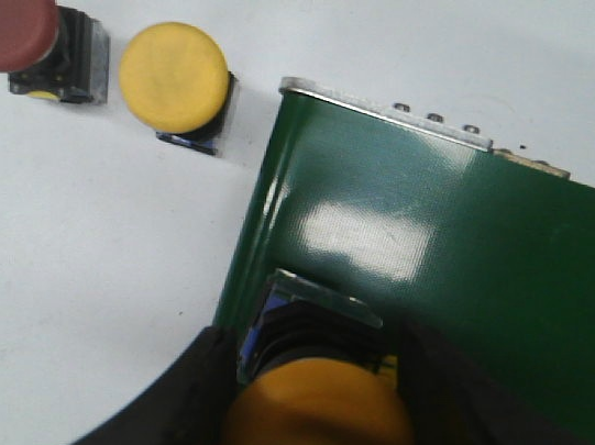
> If the yellow button located at (174,74)'s image x-coordinate (increasing rightward) were mistakenly reported using the red button located at (8,33)'s, would the value be too large or too small?
a) too small b) too large
a
> For someone standing across from the camera and looking straight back at it, is the yellow button located at (174,74) to the right or left of the red button located at (8,33)?
a) left b) right
a
